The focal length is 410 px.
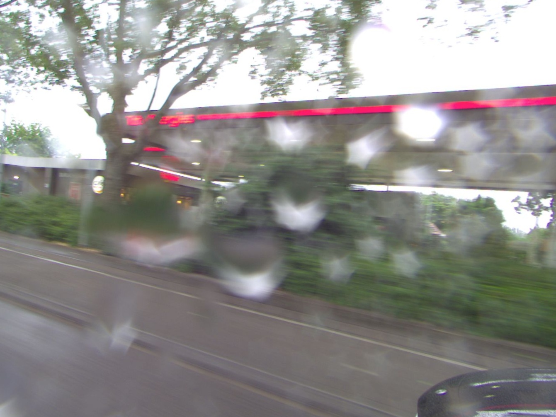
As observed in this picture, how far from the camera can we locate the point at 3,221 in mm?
12712

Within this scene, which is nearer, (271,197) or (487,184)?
(271,197)

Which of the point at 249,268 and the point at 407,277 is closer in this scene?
the point at 407,277

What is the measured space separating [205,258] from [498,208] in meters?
34.9

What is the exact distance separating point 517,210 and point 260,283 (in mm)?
47536

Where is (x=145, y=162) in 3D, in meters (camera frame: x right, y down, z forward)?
(-10.76, -3.62, 32.47)

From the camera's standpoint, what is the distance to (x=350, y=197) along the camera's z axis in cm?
1050

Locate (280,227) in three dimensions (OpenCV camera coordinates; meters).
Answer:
(0.04, 0.42, 9.27)

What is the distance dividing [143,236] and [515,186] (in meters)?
23.7

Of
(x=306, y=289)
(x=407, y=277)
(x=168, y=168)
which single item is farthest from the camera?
(x=168, y=168)

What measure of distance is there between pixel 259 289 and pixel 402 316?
9.16 ft

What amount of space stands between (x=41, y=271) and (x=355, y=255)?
6198 millimetres

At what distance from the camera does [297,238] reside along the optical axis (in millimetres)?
9241

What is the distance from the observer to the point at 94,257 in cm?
979

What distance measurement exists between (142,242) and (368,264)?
552cm

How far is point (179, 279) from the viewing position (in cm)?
847

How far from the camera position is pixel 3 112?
47.3 feet

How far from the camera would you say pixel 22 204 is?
544 inches

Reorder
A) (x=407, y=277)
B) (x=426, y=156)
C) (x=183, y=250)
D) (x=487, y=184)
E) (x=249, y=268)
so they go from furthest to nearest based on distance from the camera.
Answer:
(x=487, y=184), (x=426, y=156), (x=183, y=250), (x=249, y=268), (x=407, y=277)

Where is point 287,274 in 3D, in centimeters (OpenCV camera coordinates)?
(18, 132, 850)

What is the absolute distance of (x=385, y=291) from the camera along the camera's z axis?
756cm

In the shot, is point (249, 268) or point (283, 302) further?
point (249, 268)

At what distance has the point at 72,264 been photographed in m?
8.49
